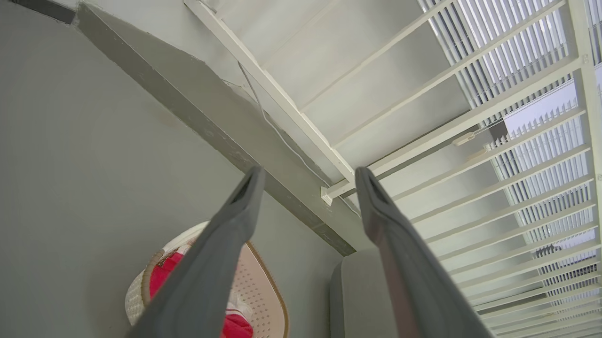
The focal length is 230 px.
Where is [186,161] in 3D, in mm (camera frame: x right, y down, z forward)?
(-321, 4, 645)

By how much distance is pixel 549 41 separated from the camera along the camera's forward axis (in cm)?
69.3

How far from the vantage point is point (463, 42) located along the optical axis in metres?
0.71

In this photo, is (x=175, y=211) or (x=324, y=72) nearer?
(x=175, y=211)

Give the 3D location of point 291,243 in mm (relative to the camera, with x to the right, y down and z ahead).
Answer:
(-27, 300, 817)

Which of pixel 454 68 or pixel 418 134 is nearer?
pixel 454 68

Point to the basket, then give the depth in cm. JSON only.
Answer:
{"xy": [261, 291], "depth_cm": 50.3}

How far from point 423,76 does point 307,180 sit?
0.65 meters

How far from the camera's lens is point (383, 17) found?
2.723 ft

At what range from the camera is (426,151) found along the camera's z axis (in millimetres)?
1078

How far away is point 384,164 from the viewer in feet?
3.02

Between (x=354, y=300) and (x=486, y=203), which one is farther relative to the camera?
(x=486, y=203)

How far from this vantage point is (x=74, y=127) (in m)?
0.46

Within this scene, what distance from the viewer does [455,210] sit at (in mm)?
1075

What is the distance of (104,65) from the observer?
591 mm

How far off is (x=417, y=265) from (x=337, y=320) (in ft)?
2.58

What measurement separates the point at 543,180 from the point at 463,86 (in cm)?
58.4

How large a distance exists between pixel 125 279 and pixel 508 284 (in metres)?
1.77
